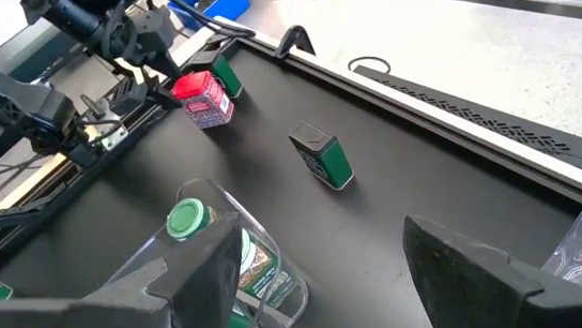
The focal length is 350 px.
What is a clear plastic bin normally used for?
It is normally used for holding and storing items.
Depth-wise, which is further back, the surface at 87,11 or the box at pixel 202,95?
box at pixel 202,95
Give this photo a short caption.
Robot workspace with small containers
dist the box at pixel 202,95 to the surface at 369,278, in centimeters? Just the number.
35
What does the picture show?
A gripper's dark fingers reach over a black surface holding small green and red containers and a clear bin of green-lidded jars, with robot arm parts at the upper left.
Report the depth value at the surface at 37,51. [centimeters] Just the number.
83
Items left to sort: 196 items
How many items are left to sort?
There are 196 items left to sort.
